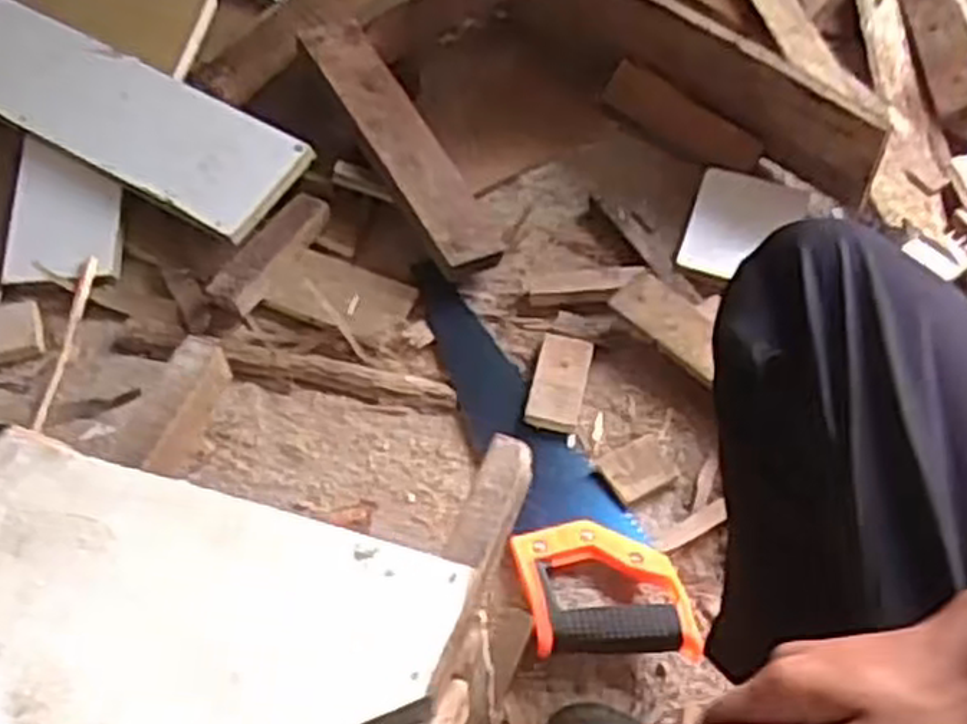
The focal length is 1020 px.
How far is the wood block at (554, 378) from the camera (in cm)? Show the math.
Edge pixels: (569, 335), (550, 432)
Real size ≈ 8.5 cm
Apparent size = sqrt((569 - 550)^2 + (432 - 335)^2) = 99 px
Depth = focal length * real size / apparent size = 1020 * 8.5 / 99 = 87.6 cm
